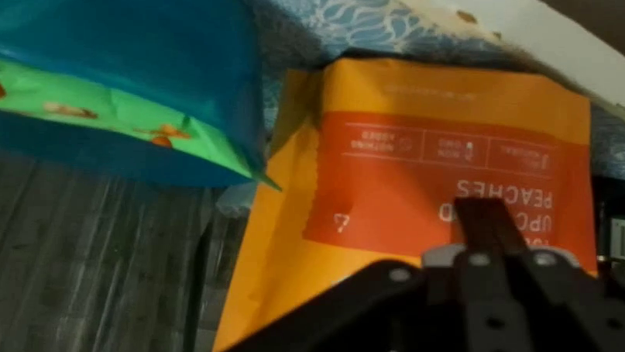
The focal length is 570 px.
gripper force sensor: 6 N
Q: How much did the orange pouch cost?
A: I can't tell its price from the photo.
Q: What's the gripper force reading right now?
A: 6 N
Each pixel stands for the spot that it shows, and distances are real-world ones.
Q: Kindly provide the distance between the spot at pixel [51, 48] and the spot at pixel [168, 156].
A: Roughly 91 millimeters in a straight line.
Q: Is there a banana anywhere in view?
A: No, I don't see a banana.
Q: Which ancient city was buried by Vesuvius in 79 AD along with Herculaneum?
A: Pompeii
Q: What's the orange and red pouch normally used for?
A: Holding packaged food
